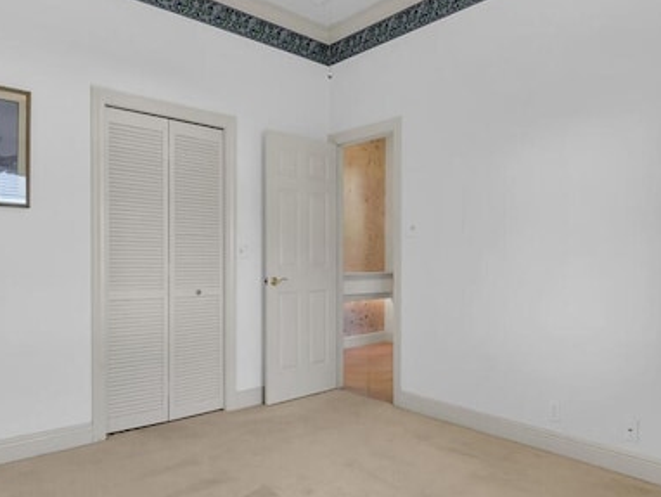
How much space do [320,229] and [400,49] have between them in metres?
1.63

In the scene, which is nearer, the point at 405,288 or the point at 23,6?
the point at 23,6

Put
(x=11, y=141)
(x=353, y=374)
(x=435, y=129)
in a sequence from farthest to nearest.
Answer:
1. (x=353, y=374)
2. (x=435, y=129)
3. (x=11, y=141)

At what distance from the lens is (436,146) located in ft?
12.2

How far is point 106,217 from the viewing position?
3.43m

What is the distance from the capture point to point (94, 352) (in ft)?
11.0

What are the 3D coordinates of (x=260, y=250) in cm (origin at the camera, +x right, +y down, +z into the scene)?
(-56, 2, 420)

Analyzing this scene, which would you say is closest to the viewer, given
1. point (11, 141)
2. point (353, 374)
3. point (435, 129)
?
point (11, 141)

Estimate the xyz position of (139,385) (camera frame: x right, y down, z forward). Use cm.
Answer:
(-131, 96, 357)

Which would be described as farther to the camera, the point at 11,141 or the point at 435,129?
the point at 435,129

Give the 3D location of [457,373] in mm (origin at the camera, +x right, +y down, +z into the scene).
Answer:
(925, 901, 3538)

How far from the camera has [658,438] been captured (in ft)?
8.26

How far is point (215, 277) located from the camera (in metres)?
3.98

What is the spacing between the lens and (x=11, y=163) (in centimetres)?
309

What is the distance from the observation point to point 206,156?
3948 millimetres

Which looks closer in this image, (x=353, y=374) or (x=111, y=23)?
(x=111, y=23)

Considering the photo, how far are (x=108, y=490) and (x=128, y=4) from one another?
3057 millimetres

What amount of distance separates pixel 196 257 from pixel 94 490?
1.73 meters

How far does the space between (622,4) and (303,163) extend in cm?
257

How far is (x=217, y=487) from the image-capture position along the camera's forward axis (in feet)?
8.61

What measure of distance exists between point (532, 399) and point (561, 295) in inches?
27.4

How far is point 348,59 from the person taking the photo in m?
4.51

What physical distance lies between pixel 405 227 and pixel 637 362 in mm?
1884
